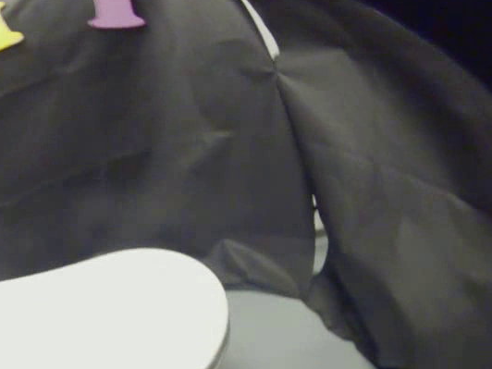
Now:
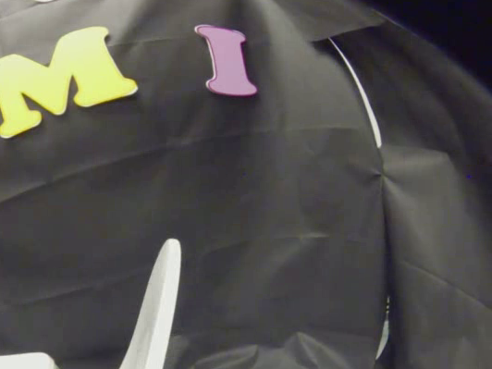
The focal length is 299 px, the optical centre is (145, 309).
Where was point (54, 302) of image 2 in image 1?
out of view
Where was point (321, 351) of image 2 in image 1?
[250, 258]
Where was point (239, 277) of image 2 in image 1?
[144, 184]
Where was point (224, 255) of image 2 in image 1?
[124, 162]
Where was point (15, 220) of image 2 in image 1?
out of view
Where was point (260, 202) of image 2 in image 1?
[154, 108]
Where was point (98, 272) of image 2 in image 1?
[5, 194]
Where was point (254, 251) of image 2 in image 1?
[156, 155]
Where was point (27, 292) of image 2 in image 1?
out of view
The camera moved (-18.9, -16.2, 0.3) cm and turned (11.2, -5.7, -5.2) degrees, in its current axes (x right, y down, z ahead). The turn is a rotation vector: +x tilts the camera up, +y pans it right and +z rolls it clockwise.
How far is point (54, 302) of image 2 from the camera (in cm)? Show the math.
Same point in image 1: out of view, so can't triangulate
Estimated depth ≈ 103.0 cm
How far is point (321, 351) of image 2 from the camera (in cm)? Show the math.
Same point in image 1: (250, 258)
Lens distortion: too large to triangulate
Estimated depth ≈ 98.3 cm
